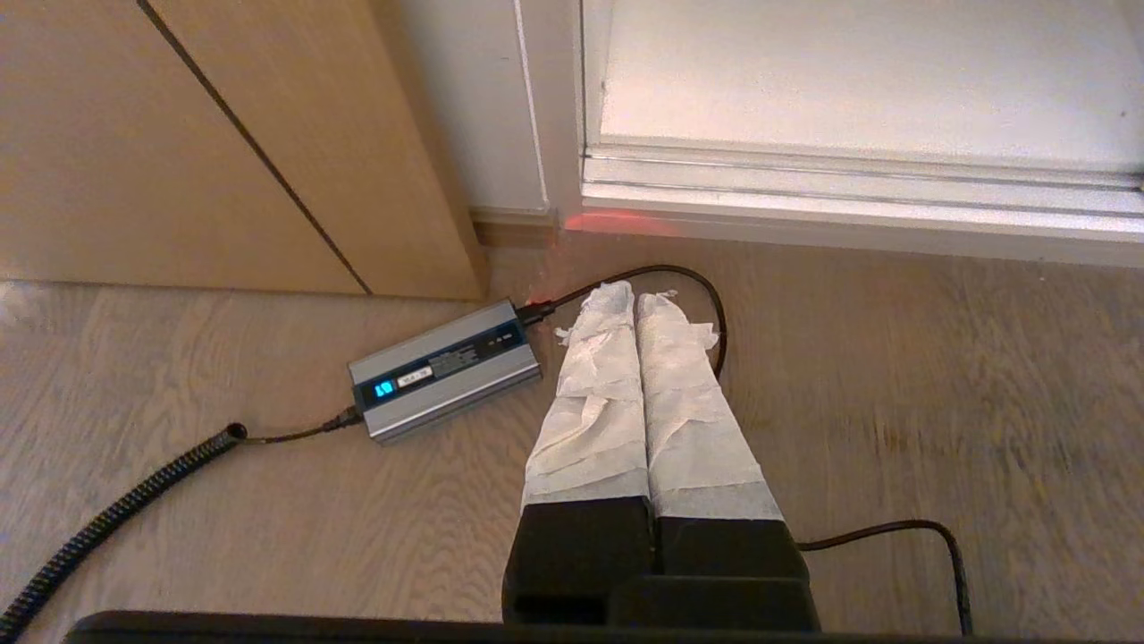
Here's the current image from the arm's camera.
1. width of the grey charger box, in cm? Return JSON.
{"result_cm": 11.2}
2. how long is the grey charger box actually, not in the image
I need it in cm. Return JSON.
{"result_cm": 22.7}
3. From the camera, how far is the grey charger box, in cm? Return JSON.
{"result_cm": 73.8}
